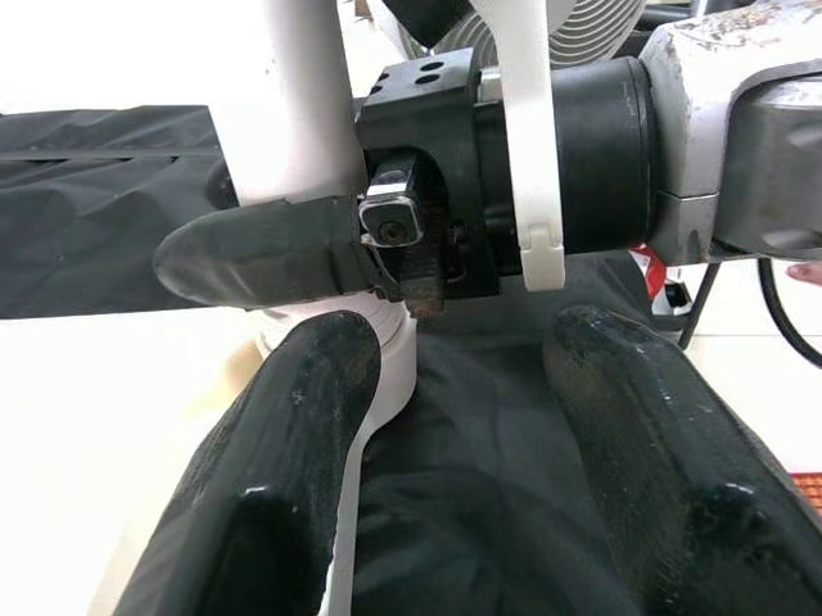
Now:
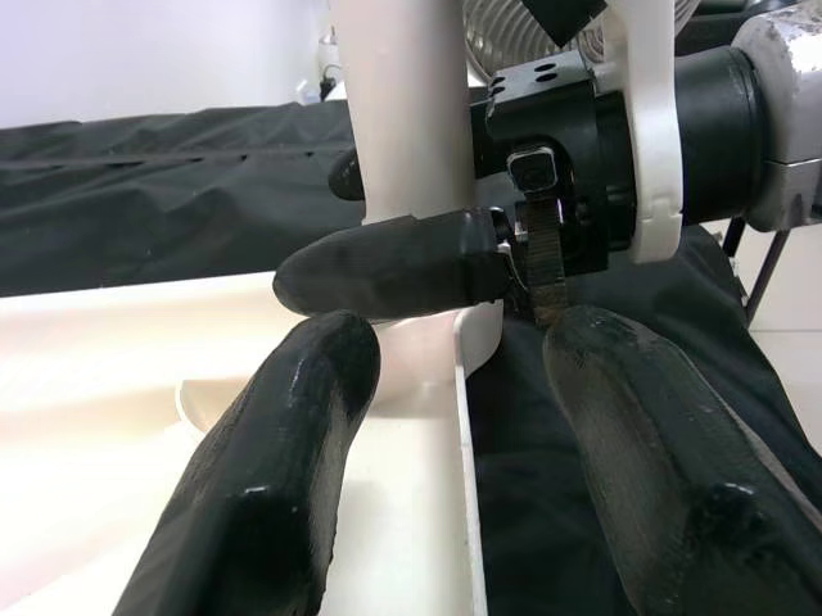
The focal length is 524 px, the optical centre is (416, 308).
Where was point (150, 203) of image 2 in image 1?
[68, 205]
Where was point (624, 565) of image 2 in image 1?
on the gripper
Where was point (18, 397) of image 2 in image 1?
out of view
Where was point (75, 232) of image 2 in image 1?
out of view
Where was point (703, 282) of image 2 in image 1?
[616, 302]
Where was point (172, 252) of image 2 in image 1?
[87, 259]
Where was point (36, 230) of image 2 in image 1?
out of view
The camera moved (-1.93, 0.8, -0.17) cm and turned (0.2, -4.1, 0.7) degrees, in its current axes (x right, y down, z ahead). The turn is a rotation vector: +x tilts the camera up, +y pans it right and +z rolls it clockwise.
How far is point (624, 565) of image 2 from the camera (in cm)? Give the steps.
In image 1: it moves with the camera, so can't triangulate
Estimated depth ≈ 7.1 cm
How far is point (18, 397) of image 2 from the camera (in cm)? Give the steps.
In image 1: out of view, so can't triangulate
Estimated depth ≈ 19.3 cm
